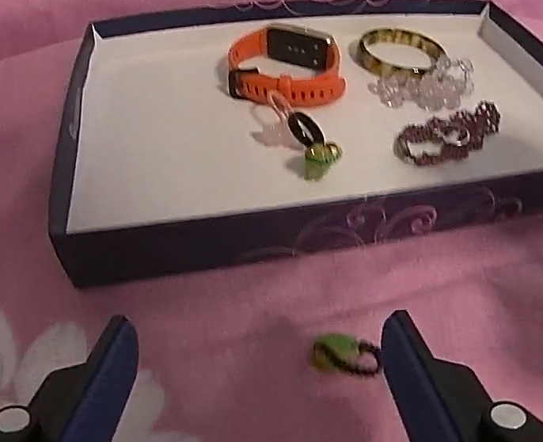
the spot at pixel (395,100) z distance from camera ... 26.5 cm.
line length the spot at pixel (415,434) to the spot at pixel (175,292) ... 11.3 cm.
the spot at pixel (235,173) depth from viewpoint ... 22.4 cm.
